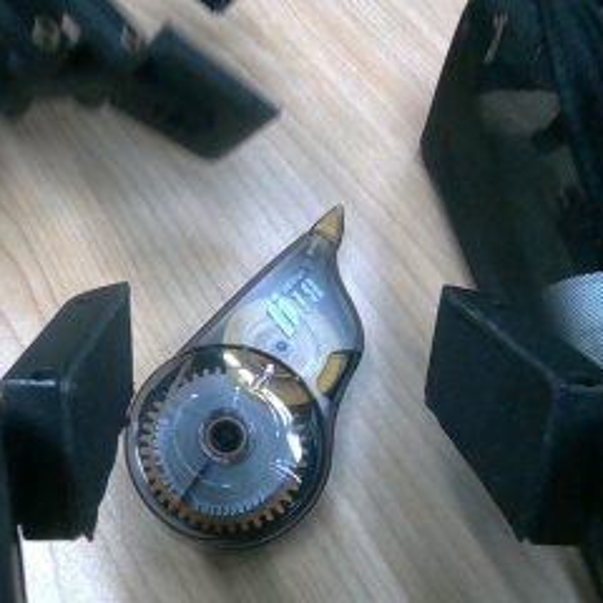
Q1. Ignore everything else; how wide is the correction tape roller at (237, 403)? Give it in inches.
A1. About 1.7 inches, judging by the image.

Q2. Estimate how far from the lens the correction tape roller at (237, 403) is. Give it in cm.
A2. Roughly 12.7 centimetres from the viewpoint.

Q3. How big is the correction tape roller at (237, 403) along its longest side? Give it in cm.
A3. About 7.2 centimetres, I think.

